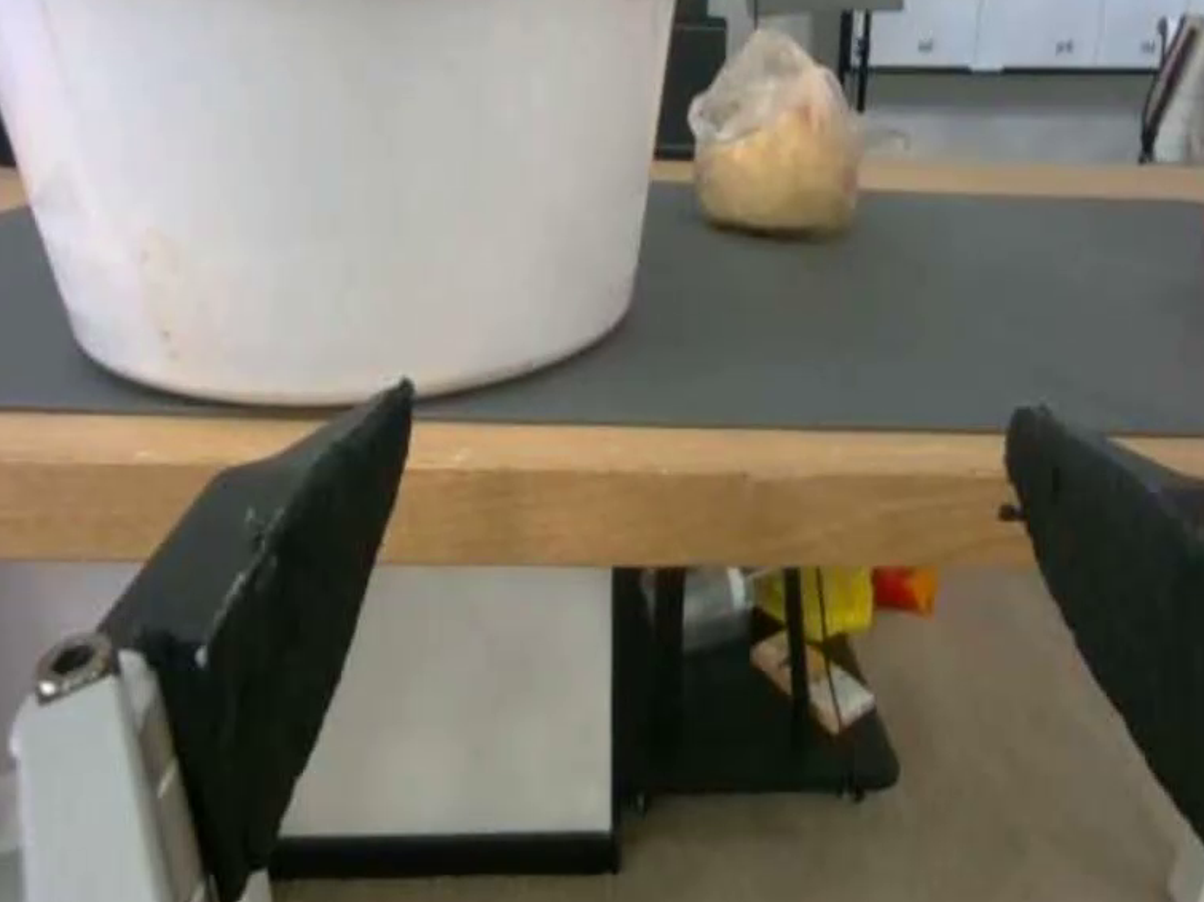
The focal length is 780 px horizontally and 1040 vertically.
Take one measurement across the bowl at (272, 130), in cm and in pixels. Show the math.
Actual size ≈ 17.6 cm
Edges: (8, 130), (654, 130)
Apparent size = 654 - 8 = 646 px
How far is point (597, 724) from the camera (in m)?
1.049
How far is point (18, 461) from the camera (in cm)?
19.1
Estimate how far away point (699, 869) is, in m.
1.098
